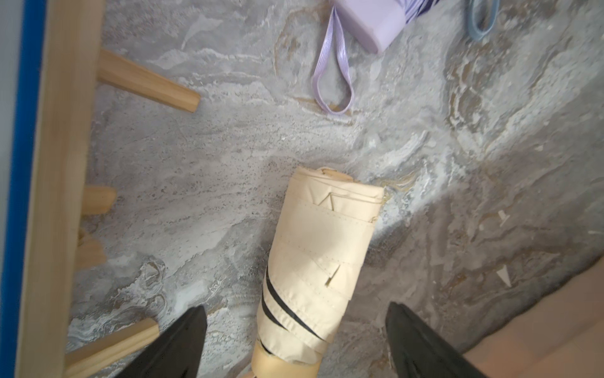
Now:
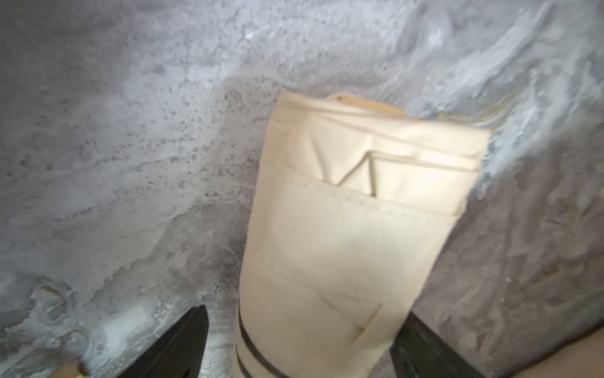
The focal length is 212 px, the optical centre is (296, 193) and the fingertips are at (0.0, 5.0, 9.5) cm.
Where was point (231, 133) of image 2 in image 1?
[269, 181]
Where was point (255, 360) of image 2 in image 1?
[275, 301]
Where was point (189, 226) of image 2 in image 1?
[240, 230]
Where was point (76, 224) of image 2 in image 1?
[179, 225]
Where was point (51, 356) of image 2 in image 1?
[138, 313]
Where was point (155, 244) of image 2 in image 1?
[219, 240]
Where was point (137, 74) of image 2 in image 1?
[228, 152]
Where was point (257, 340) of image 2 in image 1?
[276, 288]
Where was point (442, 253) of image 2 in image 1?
[388, 258]
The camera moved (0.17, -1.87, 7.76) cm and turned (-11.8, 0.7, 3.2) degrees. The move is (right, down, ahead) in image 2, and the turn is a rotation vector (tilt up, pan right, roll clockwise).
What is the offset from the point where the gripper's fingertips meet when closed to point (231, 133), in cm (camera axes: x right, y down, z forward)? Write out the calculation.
In image 1: (269, 181)
Lens distortion: small
Corrected for the turn = (269, 181) rotated by (11.8, -0.7, -3.2) degrees = (264, 138)
Disparity in x = 264 − 231 = 33 px
Pixels from centre = 264 − 296 = -32 px
Depth = (focal length × move right − pixels from centre × move ahead) ÷ disparity = (212 × 0.17 − (-32) × 7.76) ÷ 33 = (36.04 − (-248.32)) ÷ 33 = 284.36 ÷ 33 = 8.6 cm
Right of the camera = (x − centre x) × depth ÷ focal length = (231 − 296) × 8.6 ÷ 212 = -2.6 cm
Down from the camera = (y − centre y) × depth ÷ focal length = (133 − 193) × 8.6 ÷ 212 = -2.4 cm
Offset = (right, down, depth) − fingertips = (-2.6, -2.4, 8.6) − (0.0, 5.0, 9.5) = (-2.6, -7.4, -0.9) cm
Would the fingertips close on that exact spot? no
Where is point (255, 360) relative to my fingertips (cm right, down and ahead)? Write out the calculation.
In image 1: (275, 301)
Lens distortion: small
Corrected for the turn = (275, 301) rotated by (11.8, -0.7, -3.2) degrees = (279, 252)
Disparity in y = 252 − 360 = -108 px
Pixels from centre = 252 − 193 = 59 px
Depth = (focal length × move down − pixels from centre × move ahead) ÷ disparity = (212 × (-1.87) − 59 × 7.76) ÷ (-108) = (-396.44 − 457.84) ÷ (-108) = -854.28 ÷ (-108) = 7.9 cm
Right of the camera ≈ -1.5 cm
Down from the camera ≈ 5.8 cm
Offset = (right, down, depth) − fingertips = (-1.5, 5.8, 7.9) − (0.0, 5.0, 9.5) = (-1.5, 0.8, -1.6) cm
Would the fingertips close on that exact spot? yes
